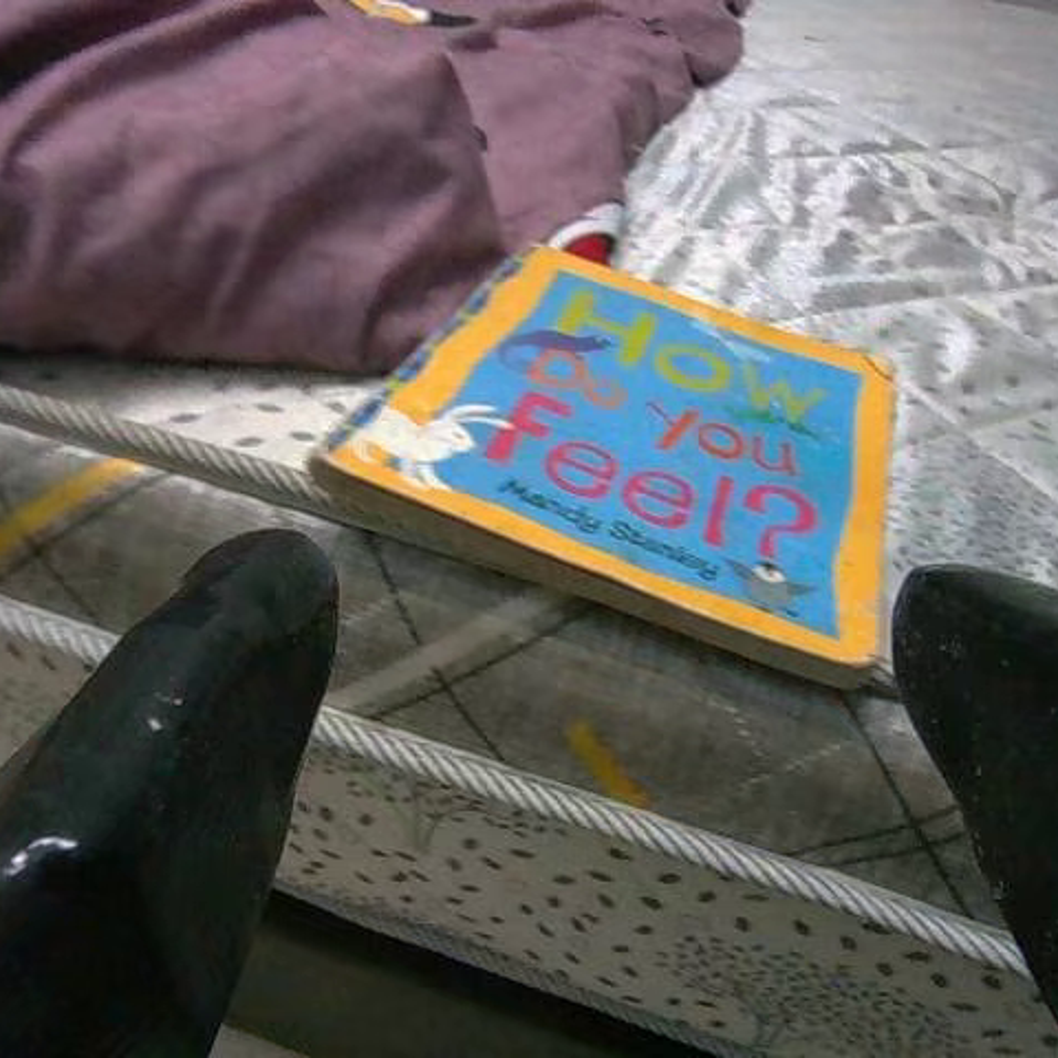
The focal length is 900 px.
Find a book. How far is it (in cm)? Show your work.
Position in the image: (657, 439)
Opposite edges: (403, 365), (884, 533)
Apparent size = sqrt((884 - 403)^2 + (533 - 365)^2) = 509 px
True size: about 16.6 cm
Depth = focal length * true size / apparent size = 900 * 16.6 / 509 = 29.4 cm
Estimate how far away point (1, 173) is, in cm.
27.0
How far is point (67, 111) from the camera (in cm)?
28.6
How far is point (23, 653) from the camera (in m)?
0.312
